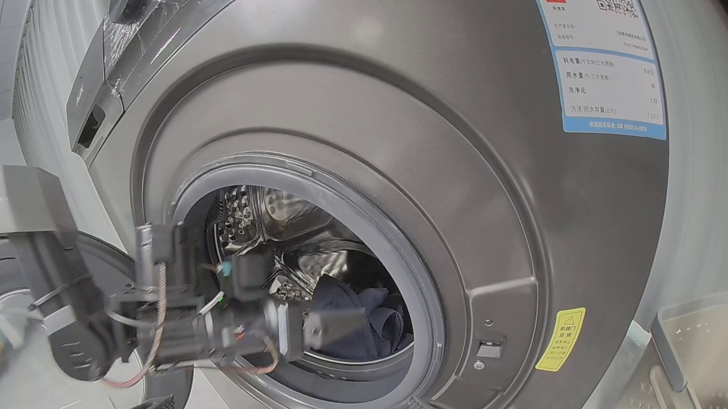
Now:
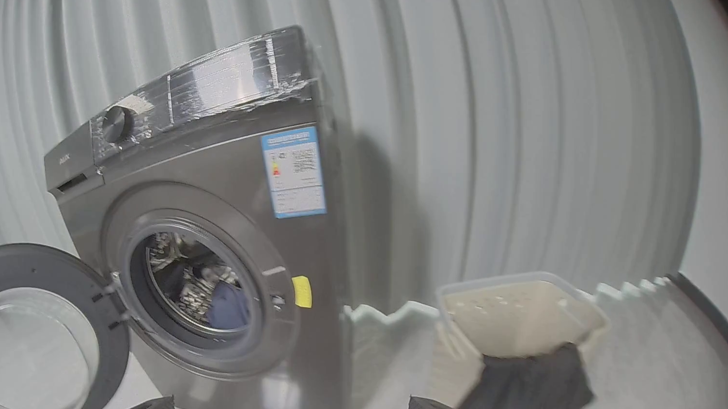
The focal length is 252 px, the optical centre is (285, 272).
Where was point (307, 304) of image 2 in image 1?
[555, 366]
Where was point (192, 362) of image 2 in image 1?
[280, 401]
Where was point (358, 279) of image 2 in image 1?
hidden
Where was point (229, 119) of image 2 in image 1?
out of view
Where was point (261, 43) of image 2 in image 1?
out of view
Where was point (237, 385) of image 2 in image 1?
out of view
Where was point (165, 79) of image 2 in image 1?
out of view
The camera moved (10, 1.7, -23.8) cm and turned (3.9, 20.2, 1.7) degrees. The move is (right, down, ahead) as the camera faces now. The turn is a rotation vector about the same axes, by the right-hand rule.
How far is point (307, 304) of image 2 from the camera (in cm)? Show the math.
In image 1: (555, 366)
Lens distortion: too large to triangulate
Depth ≈ 40.0 cm
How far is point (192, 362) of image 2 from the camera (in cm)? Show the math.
In image 1: (280, 401)
Lens distortion: too large to triangulate
Depth ≈ 58.1 cm
